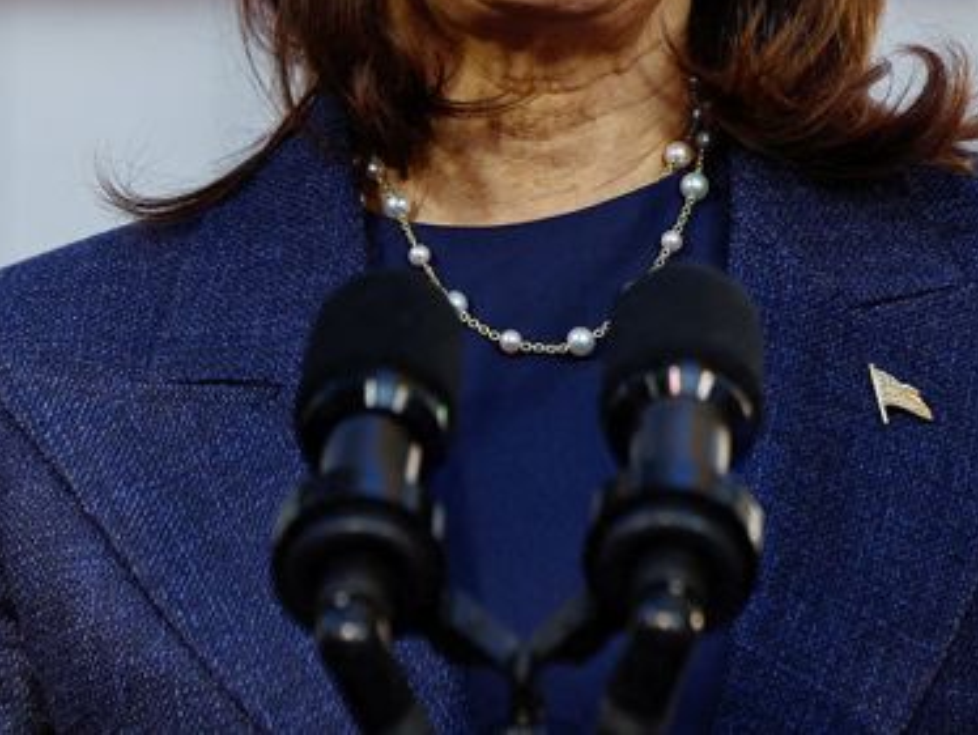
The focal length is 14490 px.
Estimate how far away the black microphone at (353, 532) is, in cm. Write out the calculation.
Edge pixels: (385, 268), (359, 734)
Physical span parallel to the image plane ≈ 13.3 cm
Span in pixels = sqrt((385 - 359)^2 + (734 - 268)^2) = 467 px
Depth = focal length * physical span / span in pixels = 14490 * 13.3 / 467 = 412.7 cm
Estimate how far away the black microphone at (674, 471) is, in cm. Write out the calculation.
Edge pixels: (665, 269), (665, 734)
Physical span parallel to the image plane ≈ 13.1 cm
Span in pixels = 734 - 269 = 465 px
Depth = focal length * physical span / span in pixels = 14490 * 13.1 / 465 = 408.2 cm
